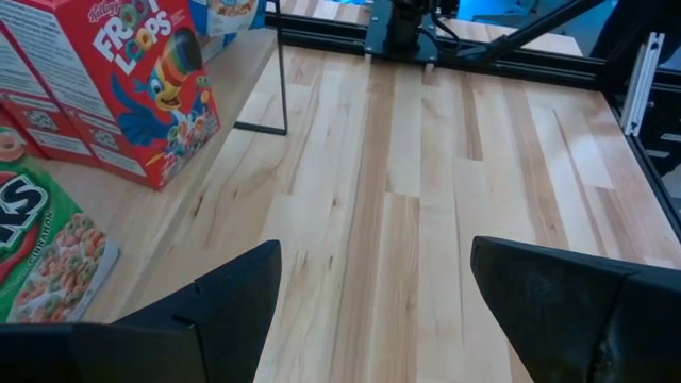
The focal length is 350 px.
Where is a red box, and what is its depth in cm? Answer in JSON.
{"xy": [112, 49], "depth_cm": 16.1}
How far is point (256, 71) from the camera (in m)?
0.32
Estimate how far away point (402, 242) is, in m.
0.39
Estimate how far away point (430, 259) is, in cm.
38.2
